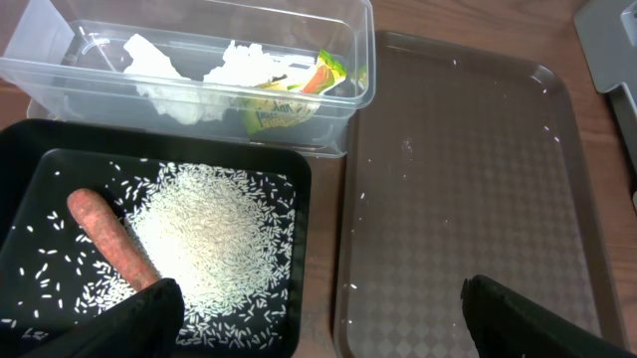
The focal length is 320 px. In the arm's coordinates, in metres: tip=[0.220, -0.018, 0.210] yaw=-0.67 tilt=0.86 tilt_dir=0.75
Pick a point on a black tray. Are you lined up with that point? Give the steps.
Black tray: at (41, 189)
Going straight down, the gripper lands at: (277, 305)
Gap right in the image ≈ -0.227 m
Gap up in the image ≈ 0.098 m
Image right, in the arm's axes = (cos(yaw), sin(yaw)) = (cos(-0.67), sin(-0.67)) = (0.784, -0.621)
Image up, in the arm's axes = (-sin(yaw), cos(yaw)) = (0.621, 0.784)
Move = gap right × image right + gap up × image up = -0.227 × (0.784, -0.621) + 0.098 × (0.621, 0.784) = (-0.117, 0.218) m
Goal = tip + move = (0.220, -0.018) + (-0.117, 0.218) = (0.103, 0.200) m
Length of the move = √((-0.117)² + 0.218²) = 0.247 m
Lined up (within 0.02 m)? 0.247 ≥ 0.02, so no
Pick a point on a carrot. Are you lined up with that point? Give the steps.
Carrot: at (110, 242)
Going straight down, the gripper lands at: (277, 305)
Gap right in the image ≈ -0.144 m
Gap up in the image ≈ 0.048 m
Image right, in the arm's axes = (cos(yaw), sin(yaw)) = (cos(-0.67), sin(-0.67)) = (0.784, -0.621)
Image up, in the arm's axes = (-sin(yaw), cos(yaw)) = (0.621, 0.784)
Move = gap right × image right + gap up × image up = -0.144 × (0.784, -0.621) + 0.048 × (0.621, 0.784) = (-0.083, 0.127) m
Goal = tip + move = (0.220, -0.018) + (-0.083, 0.127) = (0.137, 0.109) m
Length of the move = √((-0.083)² + 0.127²) = 0.152 m
Lined up (within 0.02 m)? 0.152 ≥ 0.02, so no
